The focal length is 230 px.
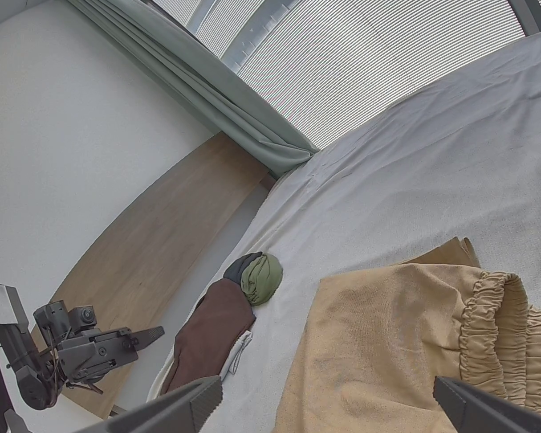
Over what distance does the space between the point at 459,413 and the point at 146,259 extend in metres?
1.065

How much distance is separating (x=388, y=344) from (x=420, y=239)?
5.93 inches

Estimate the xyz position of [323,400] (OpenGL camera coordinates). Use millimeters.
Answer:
(37, -149, -148)

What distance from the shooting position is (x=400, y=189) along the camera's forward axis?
364 mm

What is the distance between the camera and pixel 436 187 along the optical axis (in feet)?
0.950

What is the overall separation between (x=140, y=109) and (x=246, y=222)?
2.974ft

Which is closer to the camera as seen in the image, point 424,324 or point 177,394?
point 177,394

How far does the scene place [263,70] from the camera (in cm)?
118.1

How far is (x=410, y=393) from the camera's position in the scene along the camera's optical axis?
0.368 feet

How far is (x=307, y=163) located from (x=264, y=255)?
78.2 cm

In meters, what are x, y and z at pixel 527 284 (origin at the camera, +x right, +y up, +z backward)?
(0.202, -0.044, -0.106)

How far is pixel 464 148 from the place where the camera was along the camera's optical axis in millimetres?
298

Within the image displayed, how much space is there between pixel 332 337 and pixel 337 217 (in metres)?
0.313

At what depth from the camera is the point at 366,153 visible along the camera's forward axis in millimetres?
654

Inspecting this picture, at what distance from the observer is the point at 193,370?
16.27 inches

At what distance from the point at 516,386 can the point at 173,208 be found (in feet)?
3.940

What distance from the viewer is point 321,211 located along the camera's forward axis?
0.568m

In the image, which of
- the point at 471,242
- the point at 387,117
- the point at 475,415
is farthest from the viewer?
the point at 387,117

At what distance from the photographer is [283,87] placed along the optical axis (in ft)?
3.928

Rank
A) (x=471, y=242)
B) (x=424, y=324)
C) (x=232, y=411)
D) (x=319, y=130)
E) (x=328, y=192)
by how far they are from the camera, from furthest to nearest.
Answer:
(x=319, y=130) → (x=328, y=192) → (x=232, y=411) → (x=471, y=242) → (x=424, y=324)

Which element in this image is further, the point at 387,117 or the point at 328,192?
the point at 387,117

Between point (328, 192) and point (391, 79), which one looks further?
point (391, 79)

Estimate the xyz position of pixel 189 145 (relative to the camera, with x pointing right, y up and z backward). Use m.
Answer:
(-0.470, 0.411, -1.335)
